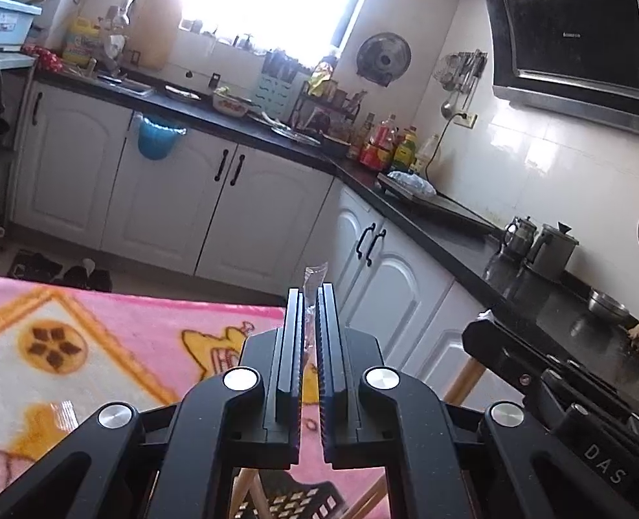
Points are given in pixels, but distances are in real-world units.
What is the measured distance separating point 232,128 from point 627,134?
1395 mm

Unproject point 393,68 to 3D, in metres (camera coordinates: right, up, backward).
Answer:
(0.408, 1.006, -1.928)

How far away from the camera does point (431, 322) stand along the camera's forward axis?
3.059 feet

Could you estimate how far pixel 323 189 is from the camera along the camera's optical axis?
5.181 feet

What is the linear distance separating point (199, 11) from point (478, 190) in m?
1.586

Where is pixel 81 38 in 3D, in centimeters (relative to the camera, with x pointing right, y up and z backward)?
(-106.7, 95.8, -135.0)

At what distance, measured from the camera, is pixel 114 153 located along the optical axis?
1.266 meters

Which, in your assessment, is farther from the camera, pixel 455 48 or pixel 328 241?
pixel 455 48

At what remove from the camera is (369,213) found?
129.9cm

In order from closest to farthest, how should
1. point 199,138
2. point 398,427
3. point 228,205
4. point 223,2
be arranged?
point 398,427 → point 199,138 → point 228,205 → point 223,2

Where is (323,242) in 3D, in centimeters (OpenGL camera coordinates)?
(1.5, 6.4, -153.9)

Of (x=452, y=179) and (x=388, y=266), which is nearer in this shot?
(x=388, y=266)

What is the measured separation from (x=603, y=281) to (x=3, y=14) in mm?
1982

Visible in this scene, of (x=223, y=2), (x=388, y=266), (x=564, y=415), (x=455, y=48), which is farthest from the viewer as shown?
(x=455, y=48)

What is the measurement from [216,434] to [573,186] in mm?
1451

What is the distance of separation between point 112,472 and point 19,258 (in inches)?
62.55

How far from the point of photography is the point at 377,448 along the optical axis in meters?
0.072

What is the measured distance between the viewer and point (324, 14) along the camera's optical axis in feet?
6.034

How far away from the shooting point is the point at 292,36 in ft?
6.034

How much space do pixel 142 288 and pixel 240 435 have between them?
157.2 centimetres

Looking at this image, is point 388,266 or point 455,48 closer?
point 388,266

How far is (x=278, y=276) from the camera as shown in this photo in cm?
170.3

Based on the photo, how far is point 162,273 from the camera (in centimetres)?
156.6
